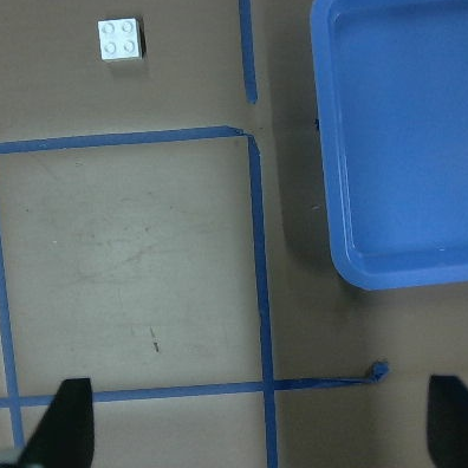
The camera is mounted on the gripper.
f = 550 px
Which edge of the photo, left or right, is the tray at column 455, row 66 farther from?
Left.
If the gripper moved left, as seen from its wrist camera, would that carry it toward the white block at column 118, row 33?
Yes.
